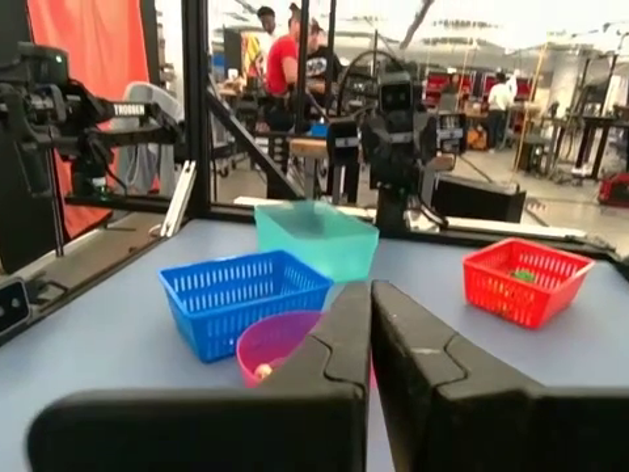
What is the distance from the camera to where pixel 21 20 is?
169.2 cm

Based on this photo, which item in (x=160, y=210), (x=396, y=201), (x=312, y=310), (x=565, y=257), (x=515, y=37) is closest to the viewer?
(x=312, y=310)

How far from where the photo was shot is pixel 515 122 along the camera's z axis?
11.851ft

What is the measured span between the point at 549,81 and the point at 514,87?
322 mm

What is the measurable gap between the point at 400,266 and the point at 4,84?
70.3cm

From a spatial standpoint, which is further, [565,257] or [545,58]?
[545,58]

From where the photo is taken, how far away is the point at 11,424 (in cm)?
30.6

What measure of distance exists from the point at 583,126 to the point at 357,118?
3.769m

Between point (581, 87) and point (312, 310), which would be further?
point (581, 87)

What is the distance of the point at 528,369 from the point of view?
0.395 meters

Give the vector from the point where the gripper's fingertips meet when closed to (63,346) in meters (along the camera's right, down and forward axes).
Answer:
(-0.245, 0.084, 0.286)

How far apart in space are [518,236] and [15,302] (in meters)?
0.752

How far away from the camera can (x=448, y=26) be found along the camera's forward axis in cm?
335.0

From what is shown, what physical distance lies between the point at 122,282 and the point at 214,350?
20.7 cm

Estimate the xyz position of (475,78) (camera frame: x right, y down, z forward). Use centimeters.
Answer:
(134.0, -131.6, 349.5)

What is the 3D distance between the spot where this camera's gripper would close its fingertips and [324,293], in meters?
0.319

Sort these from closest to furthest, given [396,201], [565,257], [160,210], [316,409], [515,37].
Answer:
[316,409], [565,257], [396,201], [160,210], [515,37]

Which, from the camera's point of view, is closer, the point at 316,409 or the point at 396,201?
the point at 316,409

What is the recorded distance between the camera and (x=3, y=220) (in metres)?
1.988

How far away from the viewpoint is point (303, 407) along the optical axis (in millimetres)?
34

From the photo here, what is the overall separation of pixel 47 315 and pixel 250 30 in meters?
3.345

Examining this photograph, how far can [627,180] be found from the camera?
3.284 meters

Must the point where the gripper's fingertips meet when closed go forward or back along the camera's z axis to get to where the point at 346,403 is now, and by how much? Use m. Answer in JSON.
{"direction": "back", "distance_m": 0.074}

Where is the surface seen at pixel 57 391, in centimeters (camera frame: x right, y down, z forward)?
(-20.5, 12.4, 33.9)

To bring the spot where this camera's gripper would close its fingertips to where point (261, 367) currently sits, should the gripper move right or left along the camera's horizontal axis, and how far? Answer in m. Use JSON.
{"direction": "left", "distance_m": 0.059}

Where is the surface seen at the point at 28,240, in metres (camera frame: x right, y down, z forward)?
(-1.373, 0.022, 2.052)

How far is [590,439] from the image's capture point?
3.4cm
